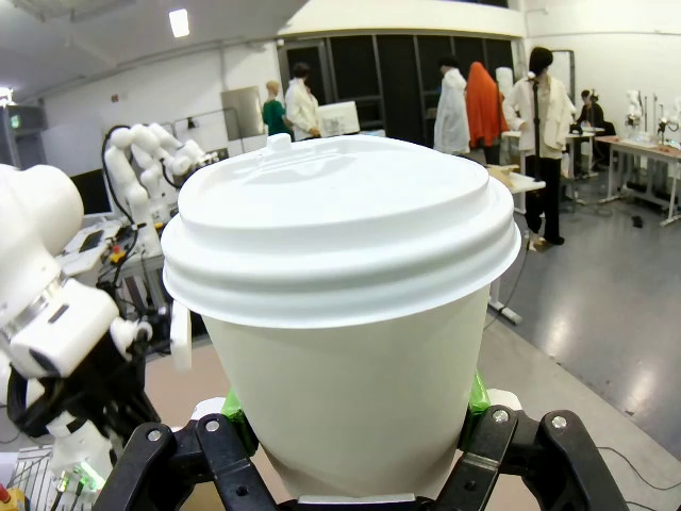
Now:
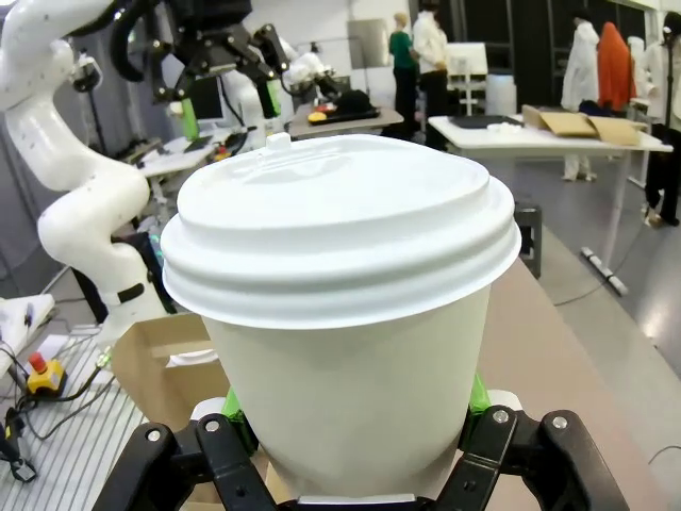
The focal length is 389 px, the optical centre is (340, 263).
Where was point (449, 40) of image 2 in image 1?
[320, 104]
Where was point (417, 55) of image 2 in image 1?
[291, 124]
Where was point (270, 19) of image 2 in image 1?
[148, 97]
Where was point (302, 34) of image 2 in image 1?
[178, 110]
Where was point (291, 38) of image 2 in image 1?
[168, 117]
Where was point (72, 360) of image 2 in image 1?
[28, 484]
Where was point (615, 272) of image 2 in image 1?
[506, 303]
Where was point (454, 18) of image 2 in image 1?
[325, 79]
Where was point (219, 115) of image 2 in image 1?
[108, 209]
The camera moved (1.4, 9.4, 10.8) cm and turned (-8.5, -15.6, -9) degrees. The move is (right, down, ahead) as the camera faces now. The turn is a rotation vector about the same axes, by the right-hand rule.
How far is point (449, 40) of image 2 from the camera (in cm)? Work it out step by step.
Same point in image 1: (320, 104)
Lens distortion: too large to triangulate
Estimated depth ≈ 519.8 cm
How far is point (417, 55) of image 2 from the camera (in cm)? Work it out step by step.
Same point in image 1: (291, 124)
Lens distortion: too large to triangulate
Estimated depth ≈ 358.5 cm
